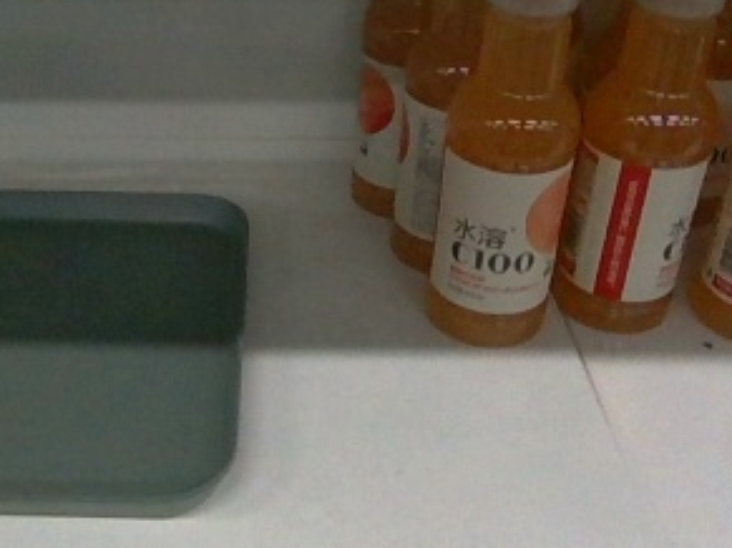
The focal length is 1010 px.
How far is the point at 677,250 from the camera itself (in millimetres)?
544

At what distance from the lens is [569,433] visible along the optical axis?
1.618ft

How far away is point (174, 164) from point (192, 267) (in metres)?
0.124

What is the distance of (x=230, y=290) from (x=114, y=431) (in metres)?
0.124

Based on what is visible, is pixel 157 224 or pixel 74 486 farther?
pixel 157 224

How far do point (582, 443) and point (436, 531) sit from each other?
0.305ft

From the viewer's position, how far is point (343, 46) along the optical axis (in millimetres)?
645

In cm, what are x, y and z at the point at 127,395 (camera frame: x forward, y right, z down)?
(48.0, -11.4, 5.8)

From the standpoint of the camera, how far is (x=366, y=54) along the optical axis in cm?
59.2

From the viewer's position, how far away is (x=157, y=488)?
17.01 inches

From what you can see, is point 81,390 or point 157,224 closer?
point 81,390

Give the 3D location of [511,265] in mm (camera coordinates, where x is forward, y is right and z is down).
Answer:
(511, 70, -5)

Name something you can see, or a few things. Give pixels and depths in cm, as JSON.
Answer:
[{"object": "juice bottles", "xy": [637, 154], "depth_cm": 50.6}]

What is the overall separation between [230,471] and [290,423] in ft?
0.138

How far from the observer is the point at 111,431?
0.459 metres

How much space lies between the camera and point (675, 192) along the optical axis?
51.7cm

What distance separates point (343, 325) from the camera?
21.50 inches
